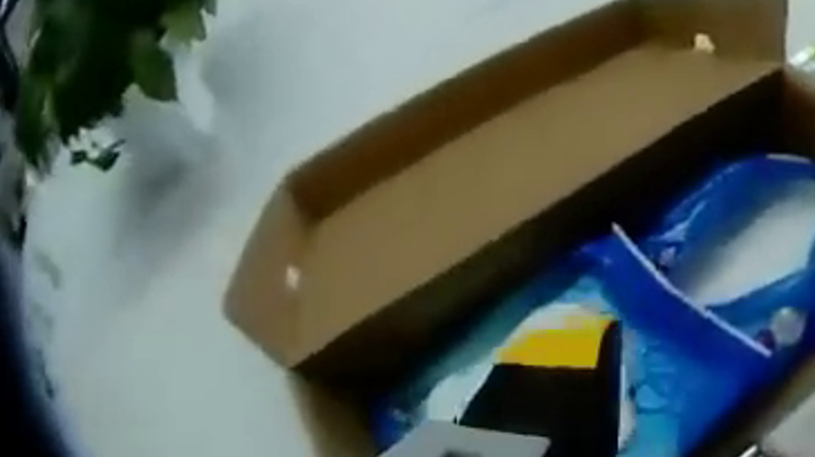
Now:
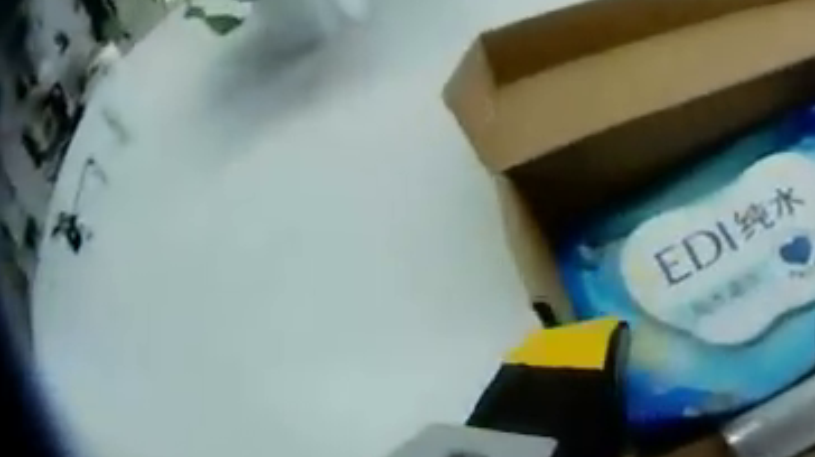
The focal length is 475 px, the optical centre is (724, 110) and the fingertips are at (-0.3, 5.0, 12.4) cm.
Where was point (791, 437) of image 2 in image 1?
out of view
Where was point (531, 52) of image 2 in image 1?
[339, 182]
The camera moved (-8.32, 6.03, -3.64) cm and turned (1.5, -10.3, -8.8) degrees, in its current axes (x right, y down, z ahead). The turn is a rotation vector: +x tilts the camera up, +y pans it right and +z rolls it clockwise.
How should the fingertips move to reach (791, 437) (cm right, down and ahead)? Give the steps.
Same point in image 1: out of view, so can't triangulate
Depth ≈ 16.0 cm
Right of the camera ≈ 2.8 cm
Down from the camera ≈ 13.5 cm
Offset = (right, down, depth) - fingertips = (2.8, 13.5, 16.0) - (-0.3, 5.0, 12.4) = (3.1, 8.5, 3.6) cm
Between the fingers? no
